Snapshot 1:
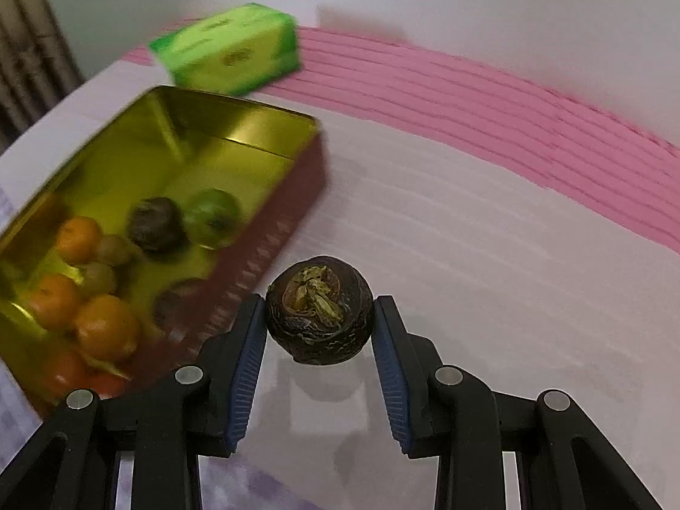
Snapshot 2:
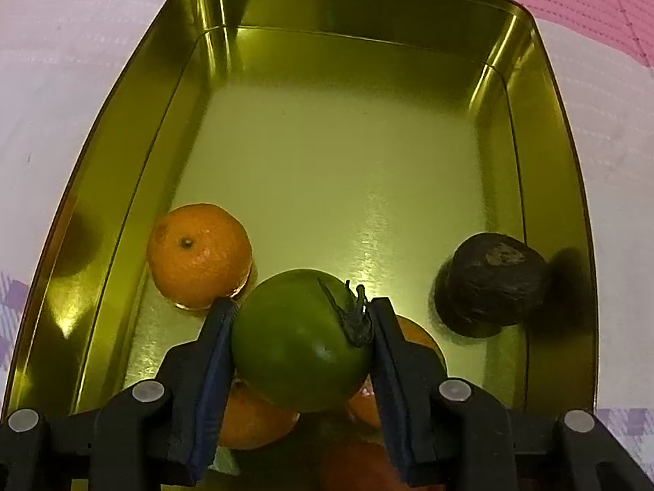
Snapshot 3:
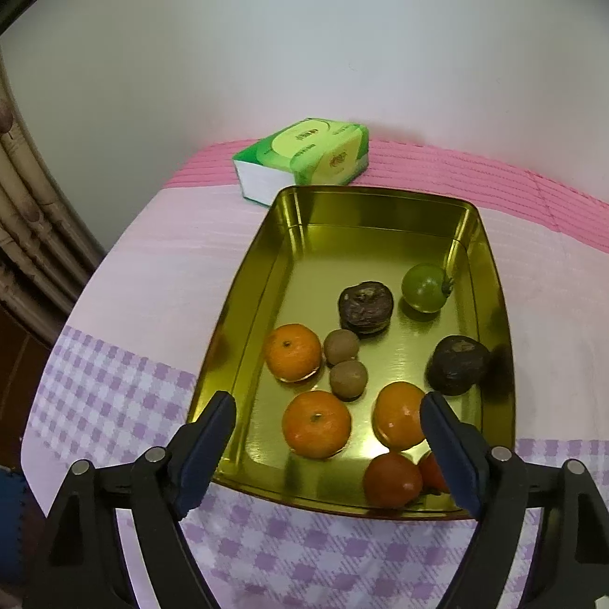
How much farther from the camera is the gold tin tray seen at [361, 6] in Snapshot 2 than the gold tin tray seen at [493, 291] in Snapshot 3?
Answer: 31 mm
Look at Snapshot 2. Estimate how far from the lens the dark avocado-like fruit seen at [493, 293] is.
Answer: 137 mm
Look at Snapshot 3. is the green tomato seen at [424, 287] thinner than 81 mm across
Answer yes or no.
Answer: yes
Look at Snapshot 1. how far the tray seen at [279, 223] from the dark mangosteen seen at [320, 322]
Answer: 112 mm
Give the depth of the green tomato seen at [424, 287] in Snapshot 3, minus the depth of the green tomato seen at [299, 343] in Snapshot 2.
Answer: 104 mm
